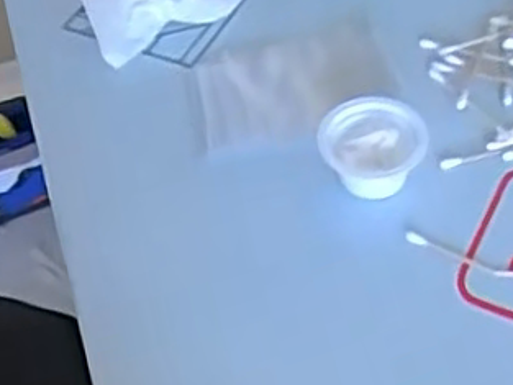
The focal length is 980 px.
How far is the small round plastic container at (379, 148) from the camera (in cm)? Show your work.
Edges: (317, 146), (428, 146)
Actual size ≈ 5.7 cm
Size in the image = 428 − 317 = 111 px
Depth = focal length × actual size ÷ size in the image = 980 × 5.7 ÷ 111 = 50.3 cm
